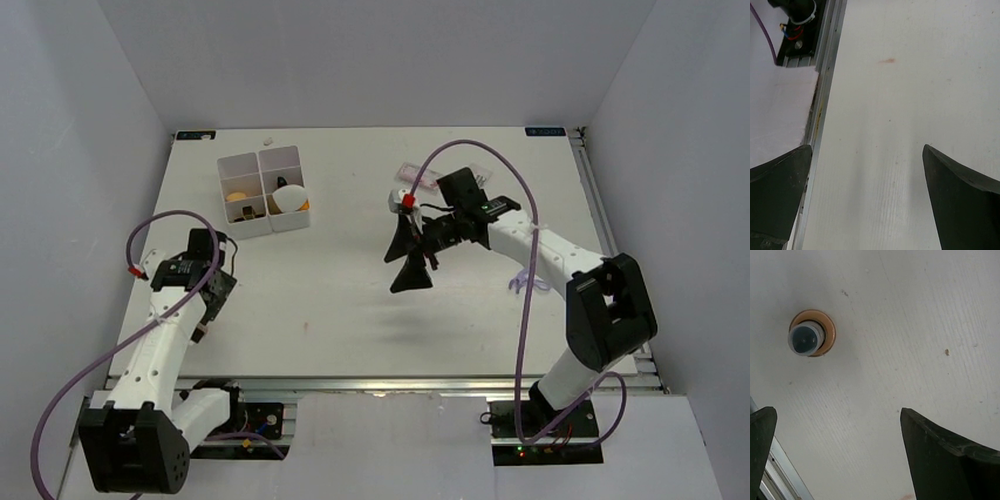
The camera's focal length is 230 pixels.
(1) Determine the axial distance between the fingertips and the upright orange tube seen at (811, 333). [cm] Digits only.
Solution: 2.8
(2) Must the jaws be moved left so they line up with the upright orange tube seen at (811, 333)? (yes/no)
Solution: Yes
